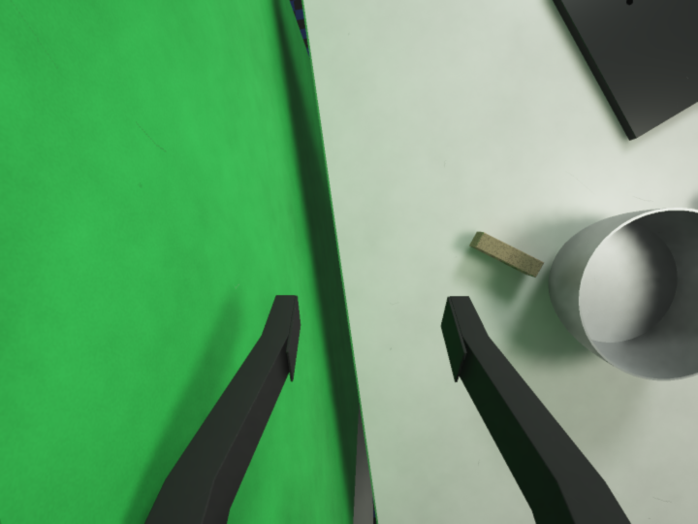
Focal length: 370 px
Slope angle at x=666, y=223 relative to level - 80 deg
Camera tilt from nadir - 7 deg
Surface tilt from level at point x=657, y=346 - 80 deg
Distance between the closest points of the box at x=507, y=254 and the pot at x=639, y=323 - 0.011 meters
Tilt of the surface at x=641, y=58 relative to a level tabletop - 0 deg
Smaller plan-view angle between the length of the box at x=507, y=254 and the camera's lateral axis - 27 deg
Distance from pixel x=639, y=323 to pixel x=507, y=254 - 0.156 meters
